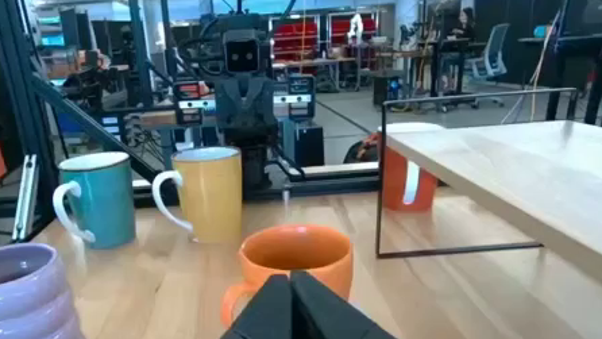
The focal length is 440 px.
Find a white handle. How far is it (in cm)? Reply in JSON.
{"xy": [72, 187], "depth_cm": 56.1}
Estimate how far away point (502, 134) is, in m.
0.412
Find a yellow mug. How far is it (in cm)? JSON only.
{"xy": [207, 173], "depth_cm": 55.3}
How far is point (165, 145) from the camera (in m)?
2.184
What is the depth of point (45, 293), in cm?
31.7
